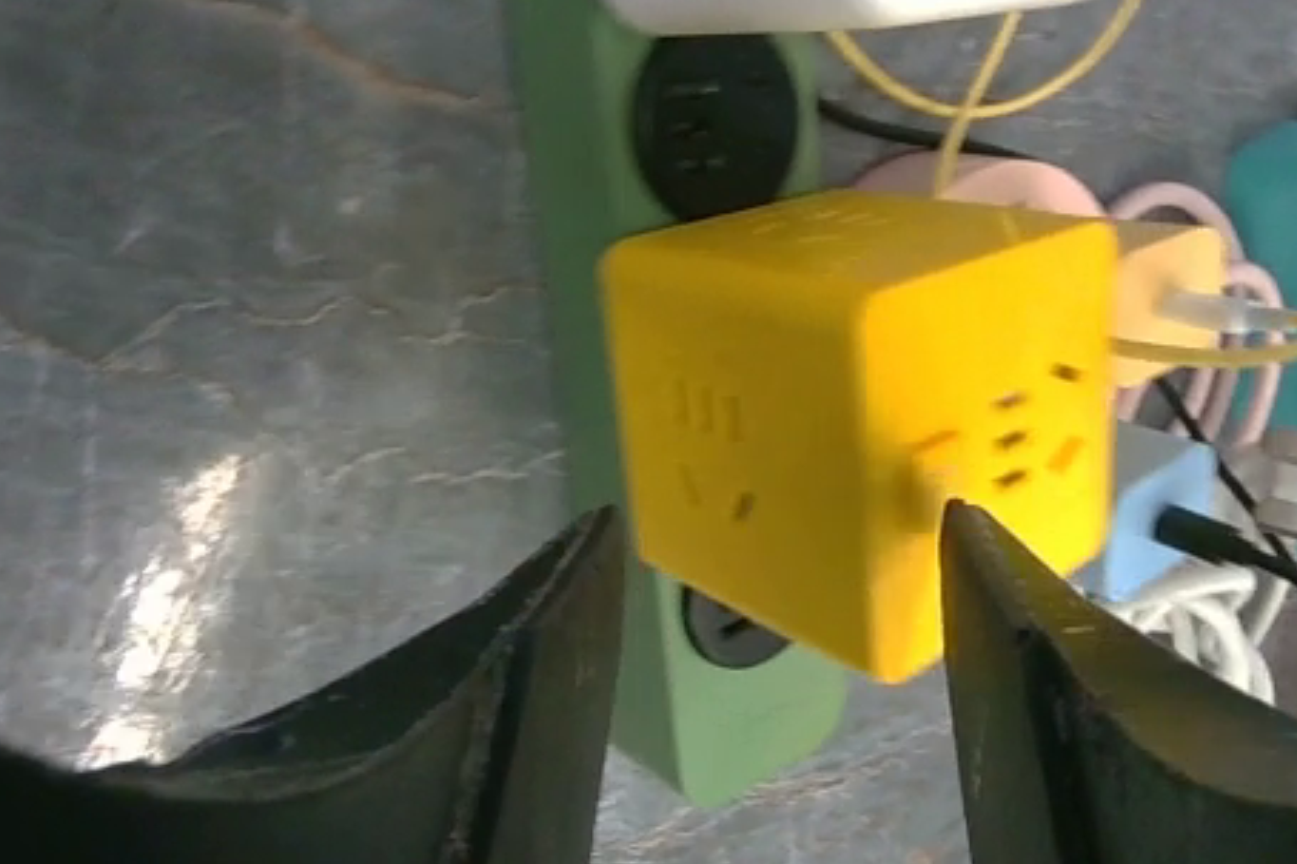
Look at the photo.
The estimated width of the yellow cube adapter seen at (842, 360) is 8.0 centimeters.
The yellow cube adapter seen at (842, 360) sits 14.4 centimeters from the camera.
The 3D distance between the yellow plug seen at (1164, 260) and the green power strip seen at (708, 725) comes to 13.0 centimeters.
